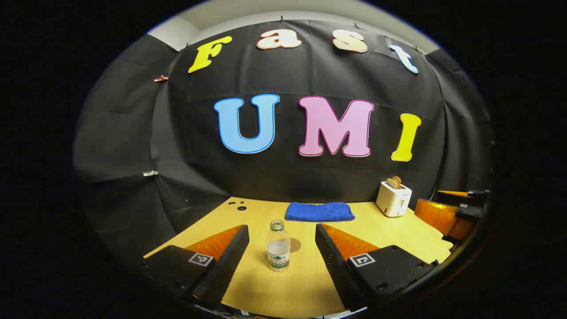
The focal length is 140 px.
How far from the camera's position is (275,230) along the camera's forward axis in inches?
10.86

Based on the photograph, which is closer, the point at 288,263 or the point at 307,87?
the point at 288,263

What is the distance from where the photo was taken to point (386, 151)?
594mm

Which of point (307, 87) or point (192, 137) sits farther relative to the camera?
point (192, 137)

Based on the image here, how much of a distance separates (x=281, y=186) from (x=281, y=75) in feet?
2.098

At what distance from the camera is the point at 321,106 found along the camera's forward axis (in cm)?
57.2

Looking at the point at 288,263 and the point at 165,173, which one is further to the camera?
the point at 165,173

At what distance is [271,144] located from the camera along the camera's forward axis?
2.164 feet

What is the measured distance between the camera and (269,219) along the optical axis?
623 millimetres

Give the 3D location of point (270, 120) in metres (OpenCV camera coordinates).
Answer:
(-0.057, -0.213, 0.621)

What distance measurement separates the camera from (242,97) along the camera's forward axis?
1.992ft

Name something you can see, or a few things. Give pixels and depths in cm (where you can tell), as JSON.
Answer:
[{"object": "folded blue towel", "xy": [319, 212], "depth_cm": 64.7}, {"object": "wooden table", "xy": [300, 283]}, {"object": "clear water bottle", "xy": [278, 247]}, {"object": "white toaster", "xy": [393, 198], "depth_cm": 51.7}, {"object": "small brown round coaster", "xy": [296, 244], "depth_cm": 44.3}]

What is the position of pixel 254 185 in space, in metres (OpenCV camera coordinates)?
(-0.157, 0.146, 0.749)

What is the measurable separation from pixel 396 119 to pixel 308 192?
2.170ft

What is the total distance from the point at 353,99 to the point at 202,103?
0.783 meters

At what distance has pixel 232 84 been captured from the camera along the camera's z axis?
591mm

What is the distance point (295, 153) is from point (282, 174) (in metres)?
0.138

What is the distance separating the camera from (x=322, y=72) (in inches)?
20.71
